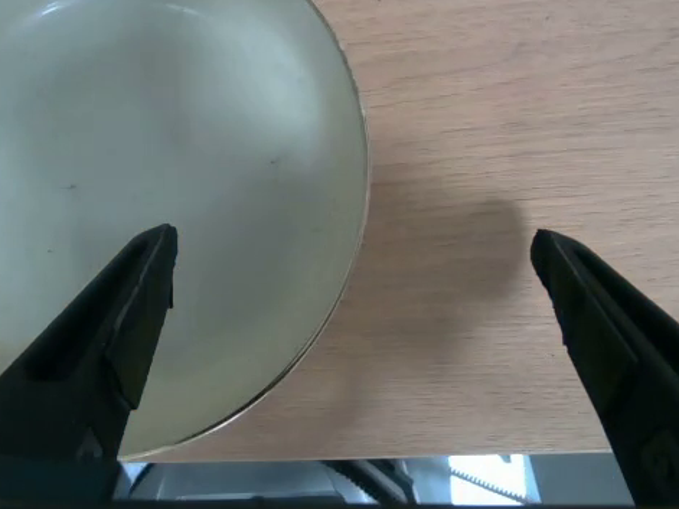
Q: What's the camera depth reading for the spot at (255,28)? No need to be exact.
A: approx. 6 inches
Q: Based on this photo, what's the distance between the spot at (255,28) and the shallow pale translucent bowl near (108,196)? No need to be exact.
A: approx. 3 inches
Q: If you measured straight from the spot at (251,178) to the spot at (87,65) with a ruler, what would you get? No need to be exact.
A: approx. 3 inches
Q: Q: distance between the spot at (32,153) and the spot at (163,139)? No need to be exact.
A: approx. 2 inches
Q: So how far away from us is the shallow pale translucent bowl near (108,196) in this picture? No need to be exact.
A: approx. 6 inches
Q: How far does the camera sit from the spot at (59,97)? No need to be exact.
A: approx. 6 inches
